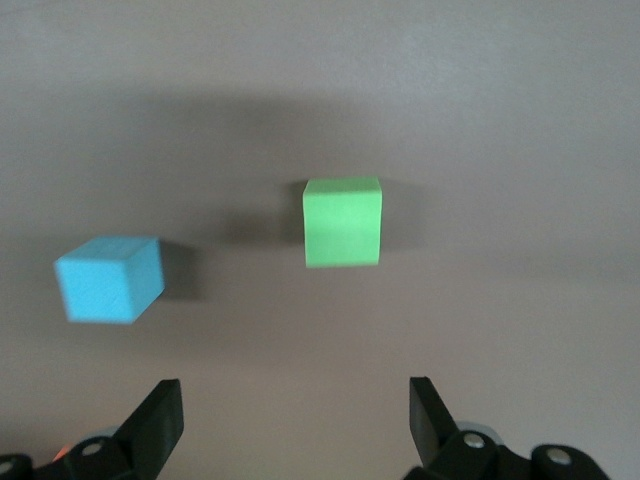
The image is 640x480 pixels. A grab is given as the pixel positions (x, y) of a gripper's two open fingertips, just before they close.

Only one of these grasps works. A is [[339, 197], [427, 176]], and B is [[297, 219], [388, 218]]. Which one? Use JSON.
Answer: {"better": "B", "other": "finger_hits_object"}

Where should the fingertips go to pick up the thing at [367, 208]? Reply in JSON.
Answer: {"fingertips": [[296, 219], [389, 216]]}

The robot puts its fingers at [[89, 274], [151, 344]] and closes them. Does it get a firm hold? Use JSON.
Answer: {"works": false, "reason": "finger_hits_object"}

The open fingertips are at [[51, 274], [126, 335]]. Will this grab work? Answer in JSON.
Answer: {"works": false, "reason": "slips"}

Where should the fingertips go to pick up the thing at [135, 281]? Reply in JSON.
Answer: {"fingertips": [[75, 244], [153, 308]]}

